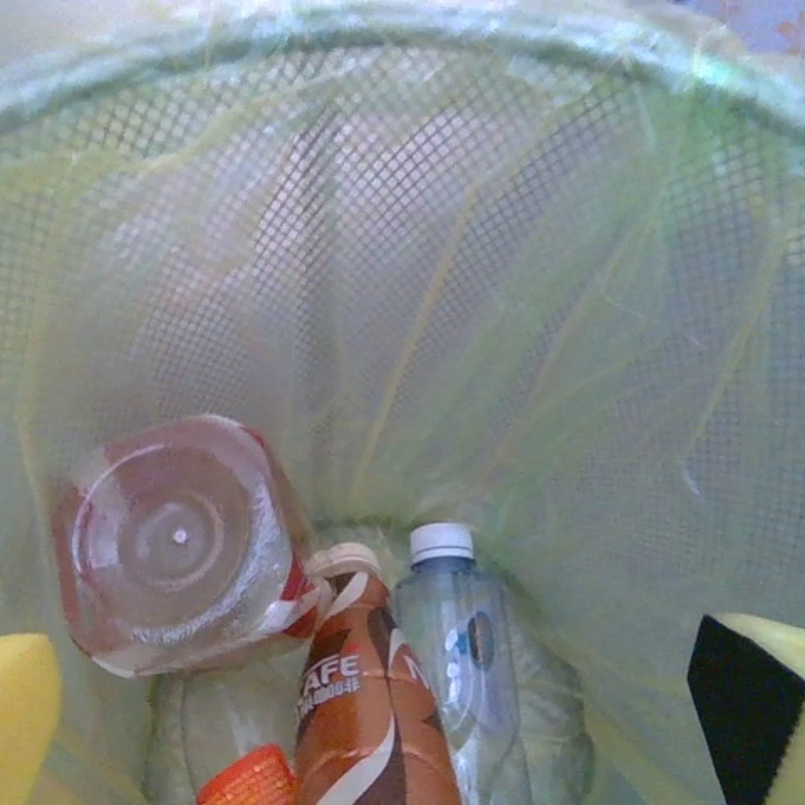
If the robot picked up the red-labelled bottle @ (170, 545), which way would it have to carry it in the image to reach the brown-labelled bottle @ (371, 713), down or up?
[A] down [B] up
[A]
In the photo, is the brown-labelled bottle @ (371, 713) right or left of the liner?
[A] right [B] left
[B]
Relative to the red-labelled bottle @ (170, 545), is the gripper on the right or the left in this photo?
[A] left [B] right
[B]
Does a 20 cm forward stroke of the gripper leave the fingertips short of the liner?
[A] Yes [B] No
[B]
As the frame is displayed, does the brown-labelled bottle @ (371, 713) sit down or up from the liner?
[A] down [B] up
[A]
